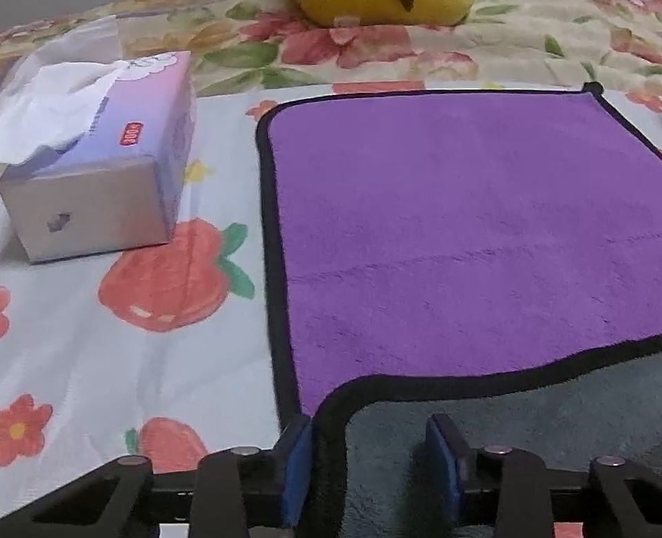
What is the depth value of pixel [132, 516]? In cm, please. 7.5 centimeters from the camera.
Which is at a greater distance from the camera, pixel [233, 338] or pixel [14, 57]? Probably pixel [14, 57].
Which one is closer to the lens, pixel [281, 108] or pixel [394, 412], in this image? Closer: pixel [394, 412]
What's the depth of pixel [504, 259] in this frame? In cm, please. 24.5 centimeters or so.
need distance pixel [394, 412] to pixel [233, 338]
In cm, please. The distance is about 8.4 centimeters.
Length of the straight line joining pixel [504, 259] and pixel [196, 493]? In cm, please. Looks like 20.2 centimeters.
